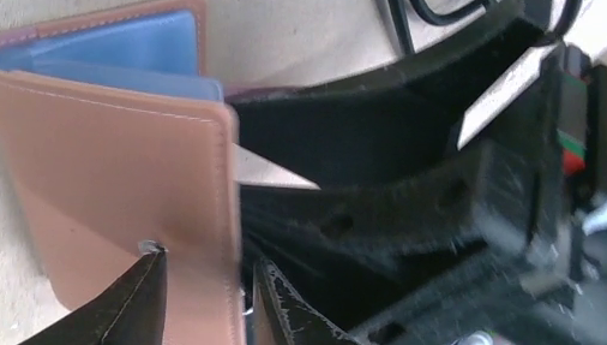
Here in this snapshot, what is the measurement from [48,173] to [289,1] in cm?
11.9

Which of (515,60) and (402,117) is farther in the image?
(402,117)

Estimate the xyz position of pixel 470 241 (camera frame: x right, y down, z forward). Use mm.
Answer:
(35, 14, 114)

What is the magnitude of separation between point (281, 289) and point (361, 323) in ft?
0.147

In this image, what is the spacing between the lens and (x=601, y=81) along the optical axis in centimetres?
13.6

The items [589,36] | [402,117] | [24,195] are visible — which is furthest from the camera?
[589,36]

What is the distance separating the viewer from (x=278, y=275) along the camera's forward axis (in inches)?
4.90

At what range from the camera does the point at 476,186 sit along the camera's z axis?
107 mm

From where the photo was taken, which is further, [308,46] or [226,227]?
[308,46]

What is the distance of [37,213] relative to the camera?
15.6 centimetres

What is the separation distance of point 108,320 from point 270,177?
0.179 metres

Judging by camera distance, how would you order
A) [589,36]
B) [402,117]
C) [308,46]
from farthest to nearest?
[589,36] → [308,46] → [402,117]

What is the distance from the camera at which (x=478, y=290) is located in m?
0.121

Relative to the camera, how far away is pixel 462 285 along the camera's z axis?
0.394 ft

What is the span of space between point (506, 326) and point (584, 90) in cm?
6.4

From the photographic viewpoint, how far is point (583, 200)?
0.386 feet

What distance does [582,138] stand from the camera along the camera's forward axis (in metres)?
0.122

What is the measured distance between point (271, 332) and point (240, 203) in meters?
0.065

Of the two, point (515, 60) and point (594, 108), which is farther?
point (515, 60)

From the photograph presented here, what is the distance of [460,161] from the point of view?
0.117 metres

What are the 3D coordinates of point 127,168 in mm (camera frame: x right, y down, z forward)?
(-46, -1, 131)

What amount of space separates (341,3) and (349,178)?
8.4 cm

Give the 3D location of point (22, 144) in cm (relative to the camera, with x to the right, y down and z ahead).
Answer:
(-8.0, -0.8, 13.8)
